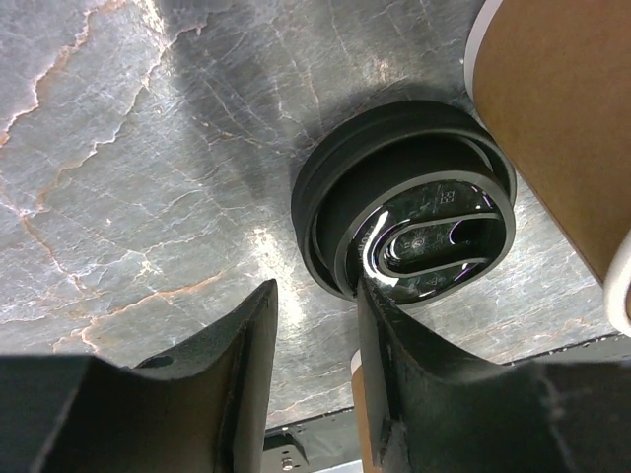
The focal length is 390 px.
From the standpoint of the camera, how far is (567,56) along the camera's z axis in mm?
90

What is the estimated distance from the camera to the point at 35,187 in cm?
13.4

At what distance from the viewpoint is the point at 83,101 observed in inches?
4.64

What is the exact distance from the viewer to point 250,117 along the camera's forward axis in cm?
13.1

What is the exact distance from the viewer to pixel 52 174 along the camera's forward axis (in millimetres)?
132

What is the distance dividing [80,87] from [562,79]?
133mm

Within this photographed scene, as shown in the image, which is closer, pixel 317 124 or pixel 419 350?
pixel 419 350

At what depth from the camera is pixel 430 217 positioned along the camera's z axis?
13.6cm

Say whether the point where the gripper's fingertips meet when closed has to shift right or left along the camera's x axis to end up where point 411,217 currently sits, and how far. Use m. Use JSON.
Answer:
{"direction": "right", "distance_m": 0.033}

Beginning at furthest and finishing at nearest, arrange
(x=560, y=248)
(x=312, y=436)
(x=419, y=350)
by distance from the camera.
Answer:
(x=312, y=436) → (x=560, y=248) → (x=419, y=350)

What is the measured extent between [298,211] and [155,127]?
2.22 inches

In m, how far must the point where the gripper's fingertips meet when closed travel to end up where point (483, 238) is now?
0.068

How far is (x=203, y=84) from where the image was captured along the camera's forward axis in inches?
4.77

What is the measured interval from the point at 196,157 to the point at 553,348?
309mm

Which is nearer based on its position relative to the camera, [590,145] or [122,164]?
[590,145]

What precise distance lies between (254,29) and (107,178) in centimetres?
7.3

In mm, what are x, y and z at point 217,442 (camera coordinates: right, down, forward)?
(-18, 35, 65)

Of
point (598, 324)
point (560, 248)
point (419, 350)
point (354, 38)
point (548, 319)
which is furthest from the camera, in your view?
point (598, 324)

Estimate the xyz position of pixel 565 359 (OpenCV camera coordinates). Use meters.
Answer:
(0.205, 0.101, 0.320)

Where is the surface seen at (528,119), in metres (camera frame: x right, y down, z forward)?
(0.056, -0.032, 0.104)

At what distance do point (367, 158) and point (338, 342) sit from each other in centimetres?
14.2

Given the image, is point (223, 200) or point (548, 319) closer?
point (223, 200)

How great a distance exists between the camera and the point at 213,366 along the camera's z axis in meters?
0.065

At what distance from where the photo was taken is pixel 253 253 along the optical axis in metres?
0.175

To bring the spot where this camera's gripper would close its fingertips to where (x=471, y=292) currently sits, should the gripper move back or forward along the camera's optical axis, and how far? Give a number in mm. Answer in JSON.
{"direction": "forward", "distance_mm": 79}

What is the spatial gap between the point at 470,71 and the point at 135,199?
12.9 cm

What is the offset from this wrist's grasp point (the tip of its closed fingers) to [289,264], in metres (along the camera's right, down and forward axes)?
(-0.013, -0.006, 0.034)
